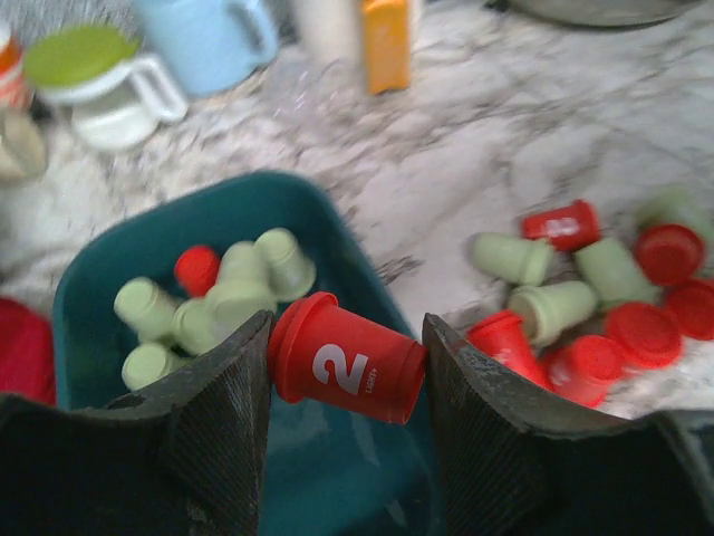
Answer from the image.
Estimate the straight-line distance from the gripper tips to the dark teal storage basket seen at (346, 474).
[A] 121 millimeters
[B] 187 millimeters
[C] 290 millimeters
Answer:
A
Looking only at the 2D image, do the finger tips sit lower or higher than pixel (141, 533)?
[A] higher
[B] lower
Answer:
A
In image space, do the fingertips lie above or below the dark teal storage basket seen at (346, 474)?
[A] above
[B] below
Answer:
A
